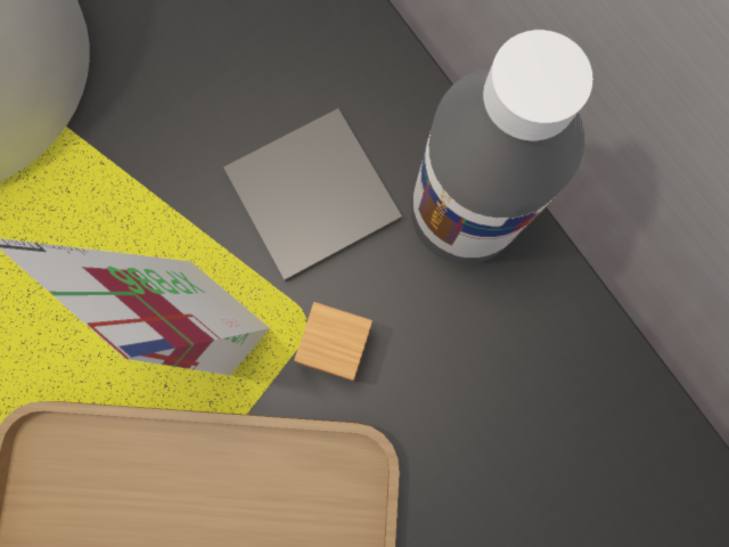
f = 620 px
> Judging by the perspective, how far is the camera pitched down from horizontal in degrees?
79 degrees
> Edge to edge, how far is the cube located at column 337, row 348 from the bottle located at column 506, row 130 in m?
0.05 m
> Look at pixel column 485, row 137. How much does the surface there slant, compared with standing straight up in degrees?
28 degrees
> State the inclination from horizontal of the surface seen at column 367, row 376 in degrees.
0 degrees
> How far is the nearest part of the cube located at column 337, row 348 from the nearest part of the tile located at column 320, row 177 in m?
0.02 m
